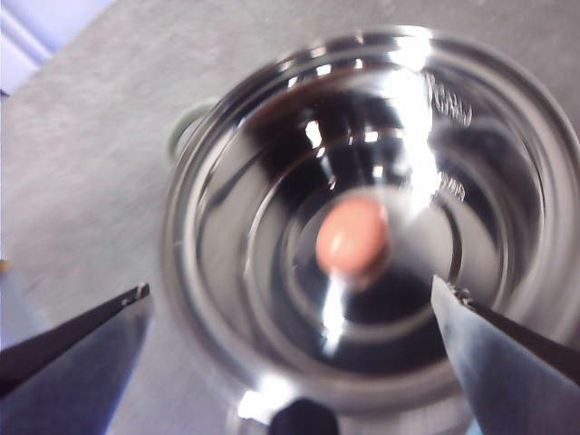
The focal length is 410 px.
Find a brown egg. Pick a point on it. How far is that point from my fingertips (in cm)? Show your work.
Where the fingertips would meet: at (296, 295), depth: about 13.4 cm
Brown egg: at (353, 235), depth: about 26.6 cm
Forward = object depth - fingertip depth = 26.6 - 13.4 = 13.2 cm
Right of the fingertips: about 3.7 cm
Down from the fingertips: about -1.4 cm
Straight-line distance = sqrt(forward^2 + right^2 + down^2) = sqrt(13.2^2 + 3.7^2 + (-1.4)^2) = 13.8 cm
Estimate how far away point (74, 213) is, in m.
0.465
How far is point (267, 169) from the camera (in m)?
0.319
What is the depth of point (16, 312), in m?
0.431
